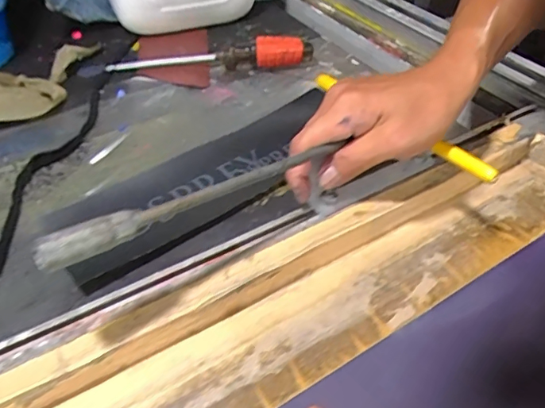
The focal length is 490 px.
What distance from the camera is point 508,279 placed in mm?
360

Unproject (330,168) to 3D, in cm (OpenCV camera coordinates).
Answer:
(4.2, -2.6, 35.5)

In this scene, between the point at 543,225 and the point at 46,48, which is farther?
the point at 46,48

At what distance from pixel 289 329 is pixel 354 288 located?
59mm

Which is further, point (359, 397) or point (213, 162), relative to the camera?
point (213, 162)

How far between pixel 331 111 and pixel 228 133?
15.6cm

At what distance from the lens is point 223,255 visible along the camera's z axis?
34.6 cm

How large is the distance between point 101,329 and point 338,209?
18.7cm

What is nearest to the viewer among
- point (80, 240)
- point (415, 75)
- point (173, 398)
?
point (80, 240)

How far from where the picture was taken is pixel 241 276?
32.7cm

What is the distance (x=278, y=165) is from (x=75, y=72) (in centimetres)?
34.4

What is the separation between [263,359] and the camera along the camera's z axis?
0.310m

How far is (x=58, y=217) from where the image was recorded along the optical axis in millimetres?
393

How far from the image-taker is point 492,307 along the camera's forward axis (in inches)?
13.44

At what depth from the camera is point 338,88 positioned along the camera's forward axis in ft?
1.152

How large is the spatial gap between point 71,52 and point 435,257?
45.6 cm

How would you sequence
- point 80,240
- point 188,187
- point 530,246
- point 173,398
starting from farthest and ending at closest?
point 188,187 → point 530,246 → point 173,398 → point 80,240

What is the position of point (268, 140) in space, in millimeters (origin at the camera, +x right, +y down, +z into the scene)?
(-3, -61, 470)

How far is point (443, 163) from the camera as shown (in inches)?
16.12

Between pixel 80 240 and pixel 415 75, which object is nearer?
pixel 80 240

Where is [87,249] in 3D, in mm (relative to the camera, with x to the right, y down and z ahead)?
(-94, 23, 246)

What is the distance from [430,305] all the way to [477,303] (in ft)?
0.112

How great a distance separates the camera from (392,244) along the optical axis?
15.07 inches
